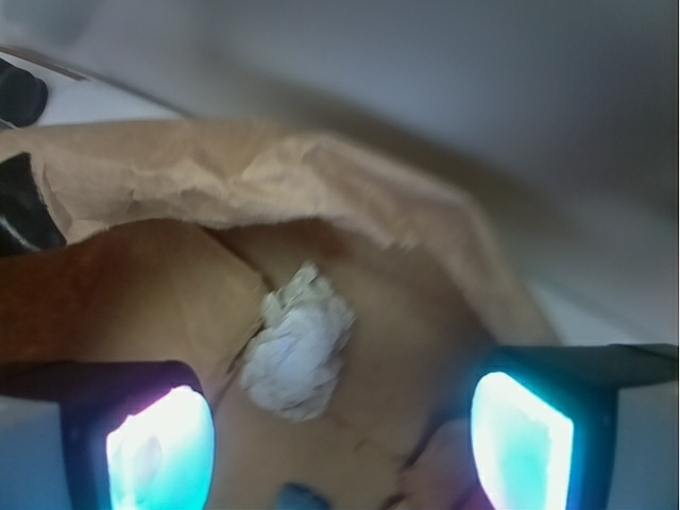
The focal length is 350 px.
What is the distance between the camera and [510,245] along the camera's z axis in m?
0.173

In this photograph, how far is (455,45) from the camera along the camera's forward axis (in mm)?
176

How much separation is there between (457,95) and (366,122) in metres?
0.049

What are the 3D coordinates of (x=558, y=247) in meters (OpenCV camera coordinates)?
(0.118, -0.007, 0.171)

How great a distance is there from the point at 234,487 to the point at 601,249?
0.224m

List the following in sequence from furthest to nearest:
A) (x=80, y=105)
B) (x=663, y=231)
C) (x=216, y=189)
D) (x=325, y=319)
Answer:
1. (x=80, y=105)
2. (x=663, y=231)
3. (x=325, y=319)
4. (x=216, y=189)

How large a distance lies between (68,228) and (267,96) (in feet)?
0.450

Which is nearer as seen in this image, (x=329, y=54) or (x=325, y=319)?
(x=325, y=319)

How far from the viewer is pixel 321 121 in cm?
18.3

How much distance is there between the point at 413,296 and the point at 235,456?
0.122 meters

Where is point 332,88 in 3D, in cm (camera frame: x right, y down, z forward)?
(0.5, -9.0, 18.2)

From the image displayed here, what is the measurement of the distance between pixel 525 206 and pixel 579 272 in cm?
4.3

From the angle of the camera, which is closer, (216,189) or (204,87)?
(216,189)

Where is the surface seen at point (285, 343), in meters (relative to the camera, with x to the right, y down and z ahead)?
(-0.013, 0.029, 0.124)

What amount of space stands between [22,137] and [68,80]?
16.6 centimetres

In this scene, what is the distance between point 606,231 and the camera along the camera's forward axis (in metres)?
0.169

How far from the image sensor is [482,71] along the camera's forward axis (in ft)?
0.573

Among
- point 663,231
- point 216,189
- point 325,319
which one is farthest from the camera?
point 663,231

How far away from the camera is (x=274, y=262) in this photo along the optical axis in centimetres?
17.2

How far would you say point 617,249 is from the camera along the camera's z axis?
16.8 cm

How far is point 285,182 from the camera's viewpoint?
75 millimetres

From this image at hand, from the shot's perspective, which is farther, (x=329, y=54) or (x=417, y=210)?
(x=329, y=54)

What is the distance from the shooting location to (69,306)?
0.583 ft
